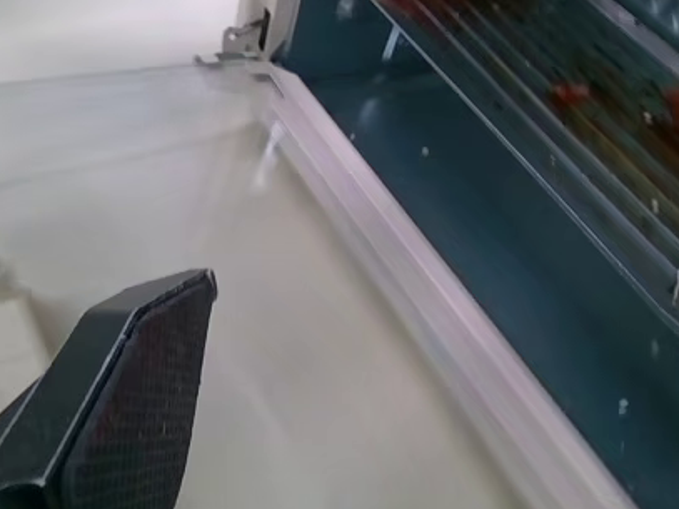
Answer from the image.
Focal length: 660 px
Range to the surface at (407,286)?

25.0 cm.

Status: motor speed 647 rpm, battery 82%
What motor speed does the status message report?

647 rpm

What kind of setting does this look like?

An open appliance, possibly an oven

Work out how much farther the surface at (529,30) lies from the camera than the surface at (152,367) does.

25.2 cm.

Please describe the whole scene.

A glossy, pale panel lies beside the opening of a dark blue-green compartment, with a light-coloured strip running along the edge between them. Long metal ridges or rails with some reddish and brownish patches are at the upper right, and a dark gripper finger reaches in from the lower left. The picture is slightly blurry.

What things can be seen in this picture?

A black gripper finger, a pale shiny panel, a metal hinge, a dark compartment and metal rails

How far away does the ridged silver sausage tray near (603,154) sit from the point where this was shot?

28.1 cm.

